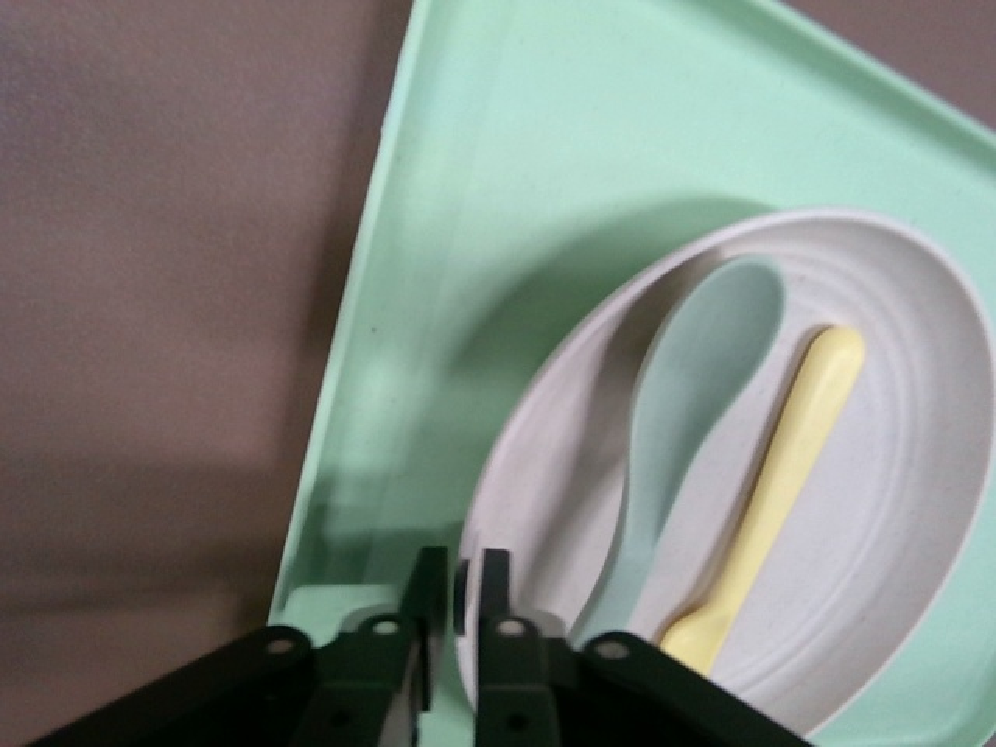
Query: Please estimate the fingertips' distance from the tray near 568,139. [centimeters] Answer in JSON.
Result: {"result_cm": 12.6}
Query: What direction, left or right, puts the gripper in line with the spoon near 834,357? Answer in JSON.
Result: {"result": "right"}
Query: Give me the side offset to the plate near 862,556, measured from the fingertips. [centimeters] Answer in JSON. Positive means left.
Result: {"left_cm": -14.7}
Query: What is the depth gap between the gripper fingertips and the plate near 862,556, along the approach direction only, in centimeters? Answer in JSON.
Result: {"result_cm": 6.2}
